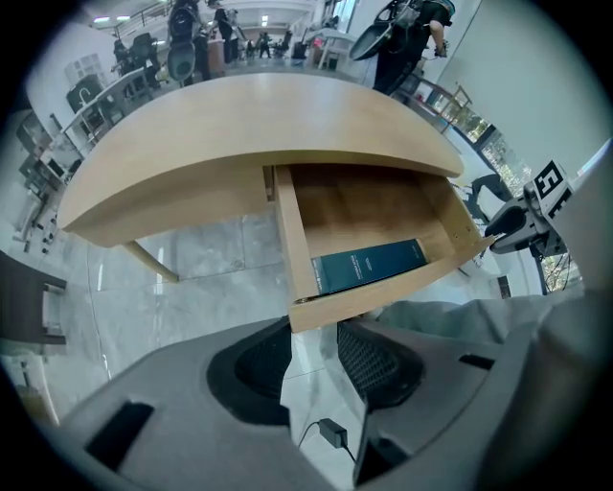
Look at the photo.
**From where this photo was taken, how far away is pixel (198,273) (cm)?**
Roughly 46.6 cm.

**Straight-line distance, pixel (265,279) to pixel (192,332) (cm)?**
About 32.7 cm.

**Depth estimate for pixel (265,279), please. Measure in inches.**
Roughly 19.4 in.

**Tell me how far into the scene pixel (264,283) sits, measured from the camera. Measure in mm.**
Pixel (264,283) sits about 487 mm away.

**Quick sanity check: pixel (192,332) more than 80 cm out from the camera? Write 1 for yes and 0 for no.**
0

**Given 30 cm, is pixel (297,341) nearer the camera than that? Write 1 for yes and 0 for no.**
0

